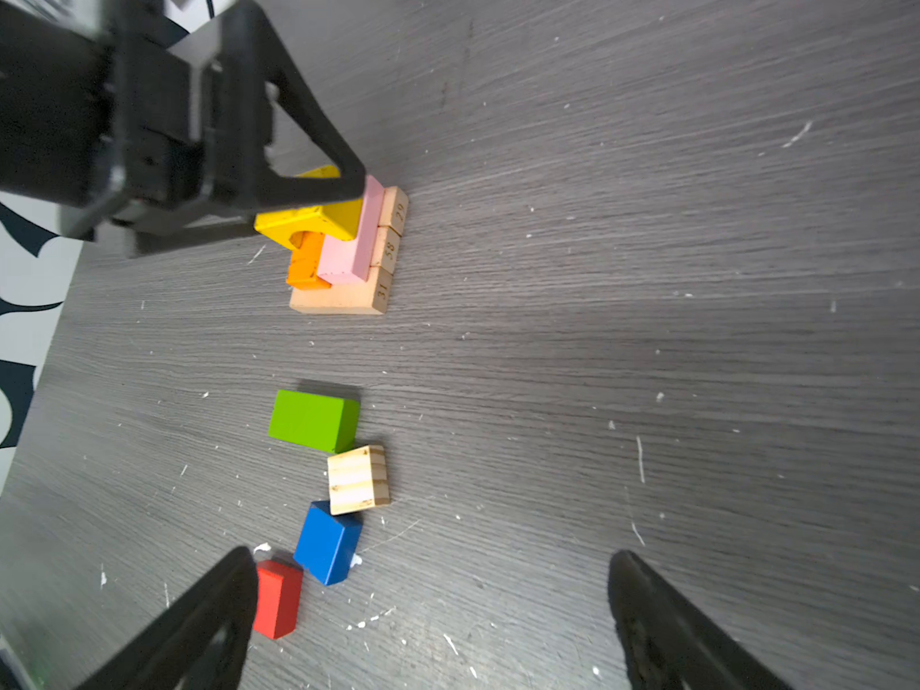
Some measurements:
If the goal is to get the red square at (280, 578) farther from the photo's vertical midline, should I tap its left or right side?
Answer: Right.
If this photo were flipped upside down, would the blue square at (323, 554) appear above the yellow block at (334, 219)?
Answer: Yes.
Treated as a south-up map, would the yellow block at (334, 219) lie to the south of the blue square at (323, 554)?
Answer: Yes.
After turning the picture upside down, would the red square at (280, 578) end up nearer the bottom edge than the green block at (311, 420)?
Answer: No.
